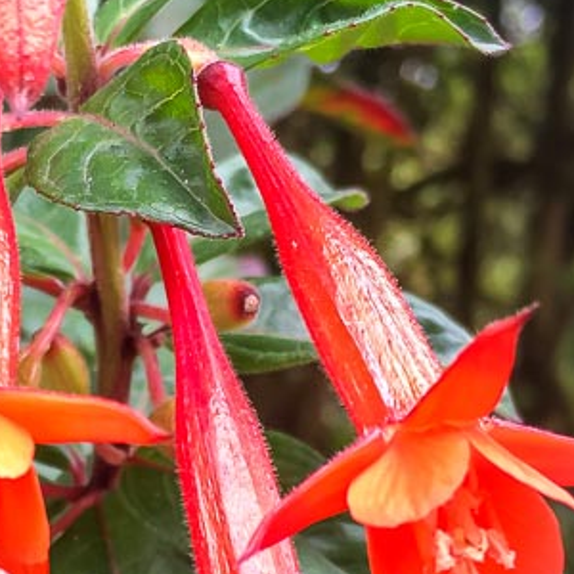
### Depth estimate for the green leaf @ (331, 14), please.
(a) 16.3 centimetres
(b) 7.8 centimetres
a

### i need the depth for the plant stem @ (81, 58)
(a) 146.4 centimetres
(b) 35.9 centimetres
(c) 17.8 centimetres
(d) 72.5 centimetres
c

